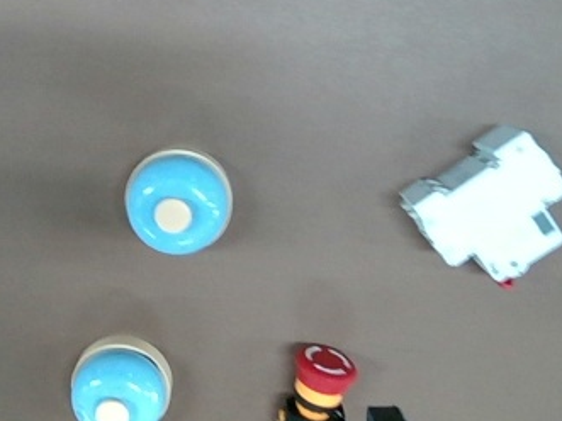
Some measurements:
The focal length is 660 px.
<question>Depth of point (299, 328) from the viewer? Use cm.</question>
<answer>42.1cm</answer>
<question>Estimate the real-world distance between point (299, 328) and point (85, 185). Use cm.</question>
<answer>16.0cm</answer>
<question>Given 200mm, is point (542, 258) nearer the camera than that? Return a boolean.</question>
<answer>False</answer>
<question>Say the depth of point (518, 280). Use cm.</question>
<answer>42.0cm</answer>
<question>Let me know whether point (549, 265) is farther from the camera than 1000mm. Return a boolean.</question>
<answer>False</answer>
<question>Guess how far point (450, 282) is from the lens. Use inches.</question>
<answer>16.5in</answer>
